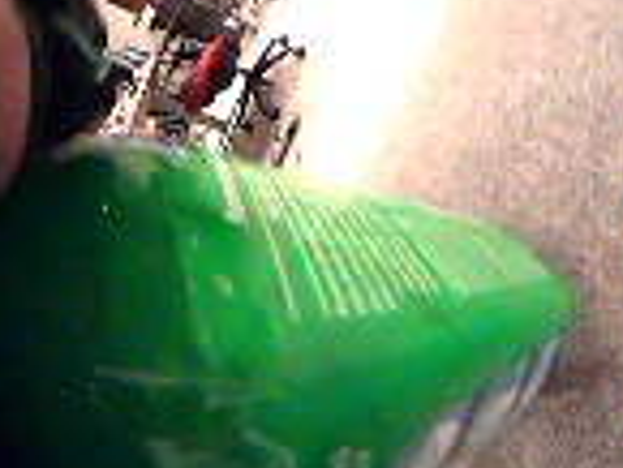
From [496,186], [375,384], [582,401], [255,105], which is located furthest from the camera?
[255,105]

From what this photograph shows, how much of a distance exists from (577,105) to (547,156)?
0.024m

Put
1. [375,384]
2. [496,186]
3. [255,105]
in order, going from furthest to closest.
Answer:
[255,105] → [496,186] → [375,384]

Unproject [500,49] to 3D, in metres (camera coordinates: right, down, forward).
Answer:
(0.087, -0.086, 0.118)

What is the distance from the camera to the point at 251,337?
0.180 feet

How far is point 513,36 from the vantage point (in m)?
0.112

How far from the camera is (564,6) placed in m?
0.088

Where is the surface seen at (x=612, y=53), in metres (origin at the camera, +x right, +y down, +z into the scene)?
(0.111, -0.064, 0.073)

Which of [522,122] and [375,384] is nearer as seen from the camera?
[375,384]

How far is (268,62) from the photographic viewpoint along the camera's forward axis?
1701mm

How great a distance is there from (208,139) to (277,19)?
0.889m

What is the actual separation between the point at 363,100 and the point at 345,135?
0.436 ft

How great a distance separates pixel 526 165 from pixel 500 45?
6.5 centimetres

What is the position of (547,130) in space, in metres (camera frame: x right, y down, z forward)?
(0.091, -0.037, 0.099)

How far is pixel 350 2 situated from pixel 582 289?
1.503 metres

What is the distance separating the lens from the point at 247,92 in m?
1.785

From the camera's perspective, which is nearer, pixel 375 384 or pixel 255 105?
pixel 375 384

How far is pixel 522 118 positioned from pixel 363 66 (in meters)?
1.089

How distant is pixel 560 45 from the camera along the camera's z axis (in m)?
0.092

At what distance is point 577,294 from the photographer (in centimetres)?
8.9

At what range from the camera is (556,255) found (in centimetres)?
9.6

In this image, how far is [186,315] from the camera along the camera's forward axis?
54mm
